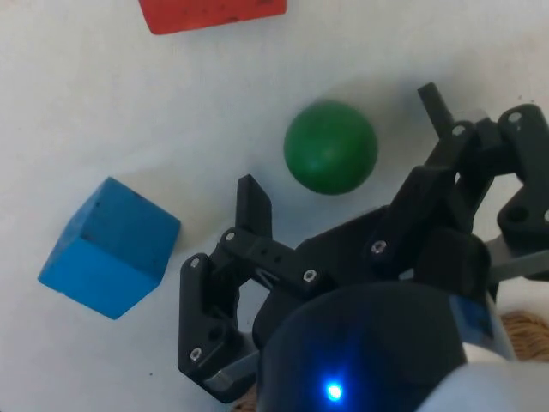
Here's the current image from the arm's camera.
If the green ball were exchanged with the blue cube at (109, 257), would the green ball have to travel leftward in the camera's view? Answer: yes
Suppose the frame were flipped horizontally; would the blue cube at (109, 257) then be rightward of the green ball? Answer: yes
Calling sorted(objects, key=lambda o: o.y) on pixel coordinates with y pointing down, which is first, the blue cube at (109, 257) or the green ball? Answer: the green ball
